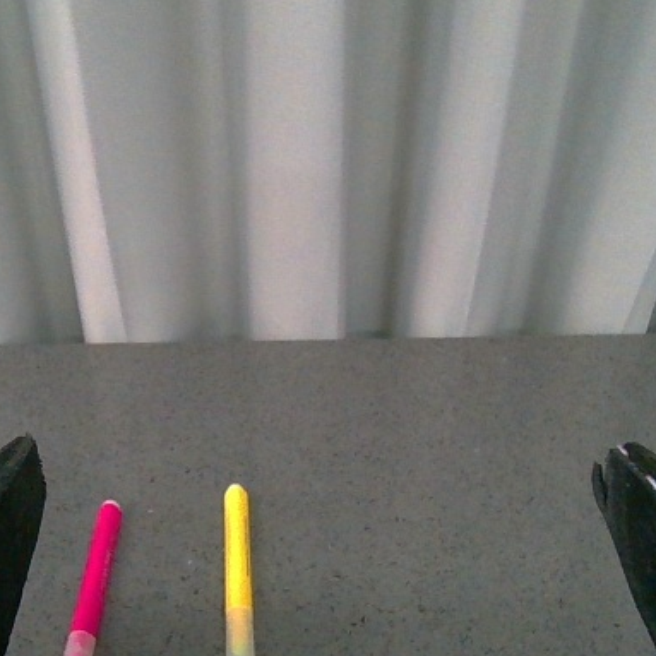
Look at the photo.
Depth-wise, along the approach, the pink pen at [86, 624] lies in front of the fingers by 16 cm.
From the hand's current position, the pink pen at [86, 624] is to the left.
